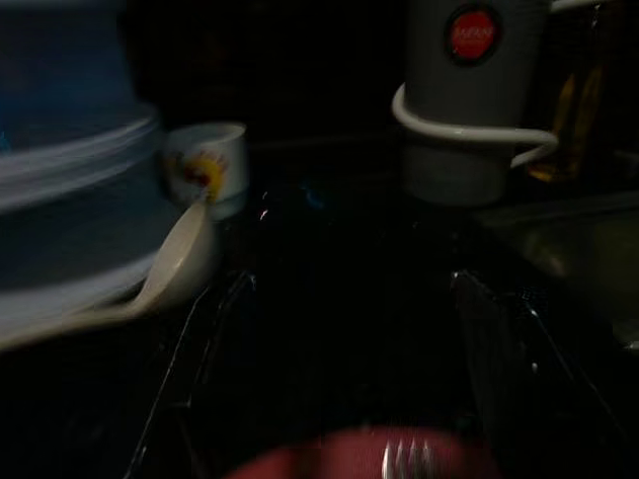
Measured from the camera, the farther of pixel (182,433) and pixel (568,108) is pixel (568,108).
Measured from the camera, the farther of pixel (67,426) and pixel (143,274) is pixel (143,274).
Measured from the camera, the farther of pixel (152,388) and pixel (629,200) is pixel (629,200).
